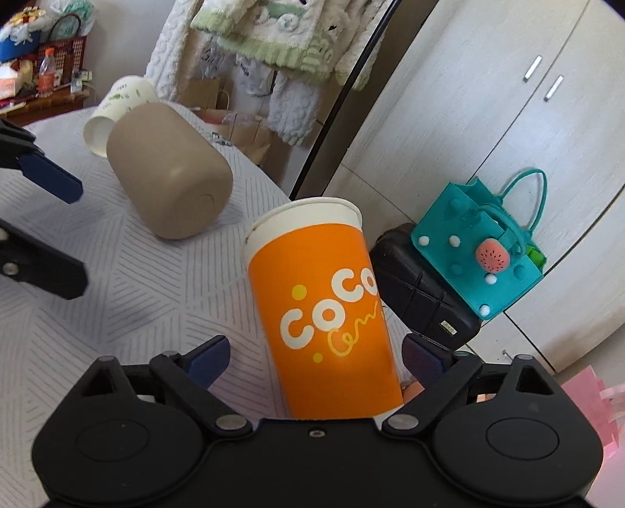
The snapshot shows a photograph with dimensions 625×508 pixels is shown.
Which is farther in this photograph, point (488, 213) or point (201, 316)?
point (488, 213)

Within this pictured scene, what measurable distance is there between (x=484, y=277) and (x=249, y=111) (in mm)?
1207

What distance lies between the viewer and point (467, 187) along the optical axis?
22.87 inches

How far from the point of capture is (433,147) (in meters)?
0.703

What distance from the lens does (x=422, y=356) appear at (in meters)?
0.100

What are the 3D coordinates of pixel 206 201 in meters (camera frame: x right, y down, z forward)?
(-0.076, -0.050, 0.189)

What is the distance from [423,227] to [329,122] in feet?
1.092

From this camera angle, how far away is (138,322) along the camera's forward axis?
0.516 ft

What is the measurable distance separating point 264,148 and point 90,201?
2.932 ft

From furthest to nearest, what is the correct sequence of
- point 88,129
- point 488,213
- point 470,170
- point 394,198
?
1. point 394,198
2. point 470,170
3. point 488,213
4. point 88,129

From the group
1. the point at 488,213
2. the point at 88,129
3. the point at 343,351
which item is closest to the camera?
the point at 343,351

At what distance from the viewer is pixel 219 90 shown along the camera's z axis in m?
1.206

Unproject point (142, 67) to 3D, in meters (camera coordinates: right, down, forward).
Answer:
(-0.803, -0.953, 0.917)

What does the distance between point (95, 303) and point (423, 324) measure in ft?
2.286

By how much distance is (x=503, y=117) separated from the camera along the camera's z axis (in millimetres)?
552

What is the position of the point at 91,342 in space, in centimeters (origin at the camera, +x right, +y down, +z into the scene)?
(-13.5, 4.2, 13.3)

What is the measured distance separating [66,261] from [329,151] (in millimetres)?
1156

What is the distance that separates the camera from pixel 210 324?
0.179 m

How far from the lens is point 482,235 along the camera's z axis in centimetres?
54.4

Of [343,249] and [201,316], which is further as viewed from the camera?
[201,316]

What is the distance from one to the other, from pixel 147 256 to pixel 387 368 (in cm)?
17.8

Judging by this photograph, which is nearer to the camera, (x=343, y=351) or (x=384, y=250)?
(x=343, y=351)

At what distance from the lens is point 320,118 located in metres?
0.943
